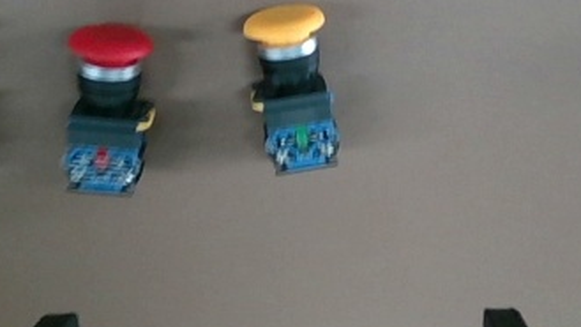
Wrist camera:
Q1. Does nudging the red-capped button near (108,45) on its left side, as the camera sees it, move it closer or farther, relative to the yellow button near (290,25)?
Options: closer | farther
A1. closer

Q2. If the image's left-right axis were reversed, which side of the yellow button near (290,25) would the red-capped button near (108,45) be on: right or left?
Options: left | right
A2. right

